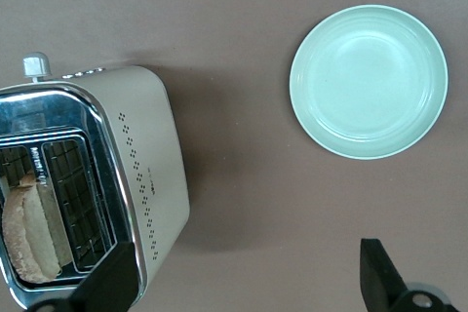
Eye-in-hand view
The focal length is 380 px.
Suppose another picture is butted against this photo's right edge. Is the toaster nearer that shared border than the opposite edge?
no
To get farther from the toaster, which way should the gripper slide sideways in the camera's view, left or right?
right
